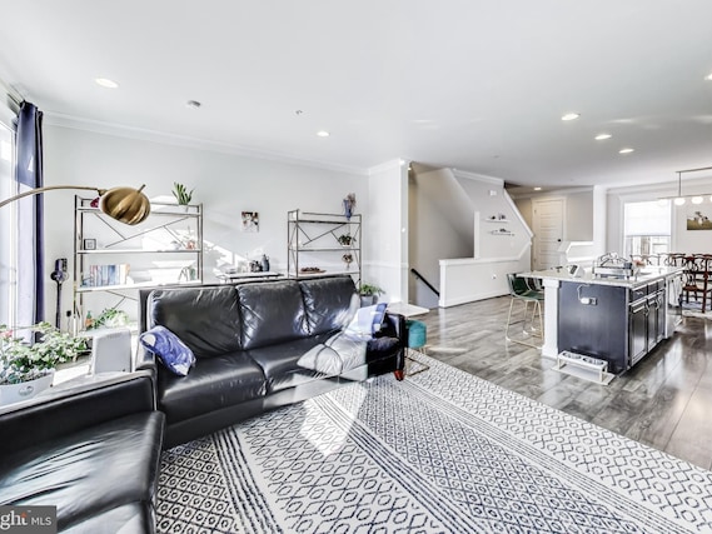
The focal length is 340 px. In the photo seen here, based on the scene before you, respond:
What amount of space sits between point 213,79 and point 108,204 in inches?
74.9

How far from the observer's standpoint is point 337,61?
2.65 metres

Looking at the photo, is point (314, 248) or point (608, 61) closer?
point (608, 61)

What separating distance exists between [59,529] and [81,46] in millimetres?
2998

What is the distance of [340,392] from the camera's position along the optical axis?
2.97m

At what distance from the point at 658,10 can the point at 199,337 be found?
3.76 metres

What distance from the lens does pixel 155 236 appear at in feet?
15.1

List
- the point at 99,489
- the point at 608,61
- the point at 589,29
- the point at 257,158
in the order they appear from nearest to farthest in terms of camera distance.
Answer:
the point at 99,489, the point at 589,29, the point at 608,61, the point at 257,158

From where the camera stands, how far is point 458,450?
211 centimetres

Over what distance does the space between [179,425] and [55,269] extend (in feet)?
10.2

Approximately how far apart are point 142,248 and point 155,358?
281cm

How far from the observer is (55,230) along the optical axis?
13.2 feet

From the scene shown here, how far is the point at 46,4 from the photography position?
2108 mm

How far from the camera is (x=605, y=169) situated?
635 centimetres

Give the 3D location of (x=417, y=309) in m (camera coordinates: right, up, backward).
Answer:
(0.76, -0.52, -4.13)

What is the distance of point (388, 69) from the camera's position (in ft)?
8.99

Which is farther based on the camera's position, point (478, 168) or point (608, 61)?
point (478, 168)

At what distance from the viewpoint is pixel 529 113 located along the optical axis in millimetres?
3595

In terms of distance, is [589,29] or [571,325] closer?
[589,29]

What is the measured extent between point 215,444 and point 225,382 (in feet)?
1.34

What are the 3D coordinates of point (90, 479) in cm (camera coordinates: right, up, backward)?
(-96, -78, -129)

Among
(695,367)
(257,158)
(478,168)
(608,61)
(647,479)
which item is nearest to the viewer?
(647,479)

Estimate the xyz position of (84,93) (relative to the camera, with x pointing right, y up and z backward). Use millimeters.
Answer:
(-2571, 1654, -3355)
